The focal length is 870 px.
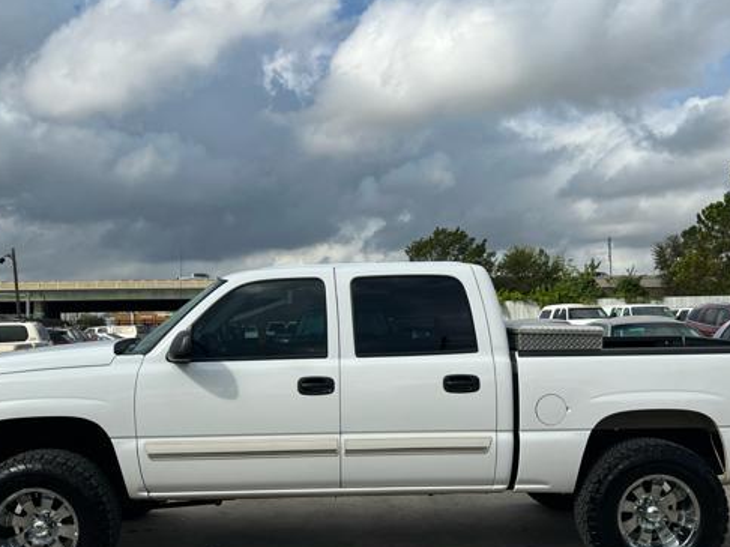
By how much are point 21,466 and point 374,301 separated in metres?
2.29

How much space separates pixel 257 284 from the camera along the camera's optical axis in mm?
5397

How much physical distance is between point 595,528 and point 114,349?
3108 mm

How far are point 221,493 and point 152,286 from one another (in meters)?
74.5

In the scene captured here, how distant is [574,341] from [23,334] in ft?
58.0

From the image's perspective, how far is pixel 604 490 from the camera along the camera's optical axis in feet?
16.9

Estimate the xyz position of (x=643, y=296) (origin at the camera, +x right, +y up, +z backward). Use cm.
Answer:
(1539, -130, -4835)

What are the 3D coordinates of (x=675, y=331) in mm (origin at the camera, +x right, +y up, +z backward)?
(5620, -1051, -15844)

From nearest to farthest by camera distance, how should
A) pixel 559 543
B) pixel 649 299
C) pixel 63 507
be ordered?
pixel 63 507, pixel 559 543, pixel 649 299

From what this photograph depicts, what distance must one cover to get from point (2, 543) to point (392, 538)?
2.64 m

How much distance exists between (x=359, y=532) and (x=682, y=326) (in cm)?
1100

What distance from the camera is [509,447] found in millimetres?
5177

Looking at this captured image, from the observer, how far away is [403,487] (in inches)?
205

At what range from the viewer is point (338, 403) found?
16.8 ft

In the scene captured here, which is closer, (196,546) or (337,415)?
(337,415)

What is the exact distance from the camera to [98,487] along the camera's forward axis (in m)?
5.04

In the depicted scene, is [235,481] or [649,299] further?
[649,299]

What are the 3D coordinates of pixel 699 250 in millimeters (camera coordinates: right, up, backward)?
(17991, 1242, -47228)

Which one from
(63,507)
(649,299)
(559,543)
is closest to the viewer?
(63,507)

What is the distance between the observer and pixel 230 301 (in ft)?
17.5

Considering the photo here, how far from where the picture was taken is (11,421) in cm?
518

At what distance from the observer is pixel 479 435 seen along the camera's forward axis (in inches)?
203

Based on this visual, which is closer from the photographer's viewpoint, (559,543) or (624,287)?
(559,543)
